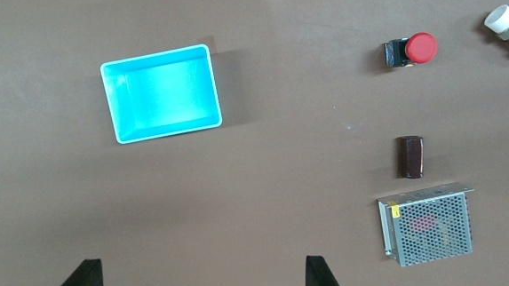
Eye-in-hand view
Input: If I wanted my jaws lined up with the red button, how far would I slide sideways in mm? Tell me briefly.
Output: Looks like 258 mm right.
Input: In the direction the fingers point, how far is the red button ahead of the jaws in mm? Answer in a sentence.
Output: I'd say 287 mm.
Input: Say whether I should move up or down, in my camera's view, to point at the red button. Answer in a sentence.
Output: It has to go up to point at the red button.
